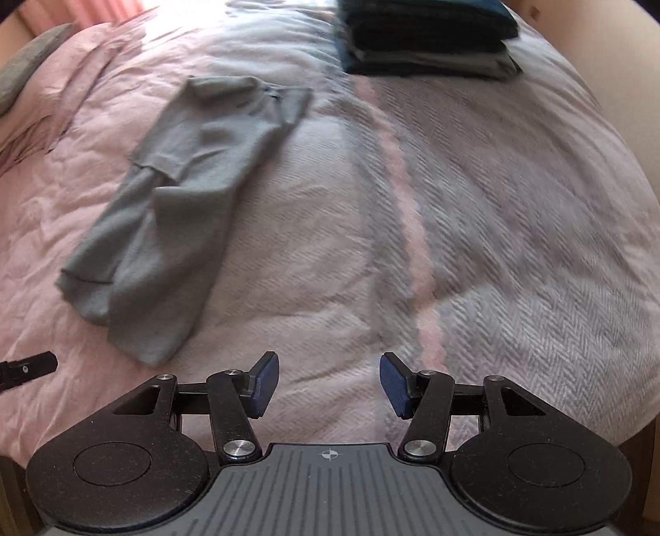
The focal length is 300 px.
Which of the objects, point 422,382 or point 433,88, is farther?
point 433,88

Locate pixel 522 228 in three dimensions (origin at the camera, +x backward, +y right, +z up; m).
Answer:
(-0.320, 0.243, 0.070)

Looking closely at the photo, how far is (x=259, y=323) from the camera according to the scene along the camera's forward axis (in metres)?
0.310

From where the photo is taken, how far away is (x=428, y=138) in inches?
14.91

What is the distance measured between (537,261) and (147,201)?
52.5 centimetres

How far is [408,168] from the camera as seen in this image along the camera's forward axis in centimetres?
36.3

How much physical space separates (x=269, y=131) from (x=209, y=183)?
119mm

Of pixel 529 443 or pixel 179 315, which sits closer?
pixel 529 443

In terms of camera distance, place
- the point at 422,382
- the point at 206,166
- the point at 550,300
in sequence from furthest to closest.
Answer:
the point at 206,166, the point at 550,300, the point at 422,382

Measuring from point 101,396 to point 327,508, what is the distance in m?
0.399

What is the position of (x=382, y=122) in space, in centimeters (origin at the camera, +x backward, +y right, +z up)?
(-39.2, 8.1, 23.3)

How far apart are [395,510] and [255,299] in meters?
0.290

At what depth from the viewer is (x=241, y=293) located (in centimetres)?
32.0

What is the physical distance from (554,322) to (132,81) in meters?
0.975

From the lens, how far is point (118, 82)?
0.547 metres

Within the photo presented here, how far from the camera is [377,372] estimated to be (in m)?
0.289

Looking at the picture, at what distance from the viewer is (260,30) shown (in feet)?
1.730

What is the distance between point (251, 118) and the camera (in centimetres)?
42.6

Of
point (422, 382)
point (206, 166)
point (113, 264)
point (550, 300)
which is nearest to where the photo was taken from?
point (422, 382)

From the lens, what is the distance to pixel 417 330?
0.302 metres

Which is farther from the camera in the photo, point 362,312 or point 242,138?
point 242,138

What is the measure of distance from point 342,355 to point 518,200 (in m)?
0.295

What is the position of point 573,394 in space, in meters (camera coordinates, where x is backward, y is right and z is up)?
(-0.255, 0.289, -0.128)
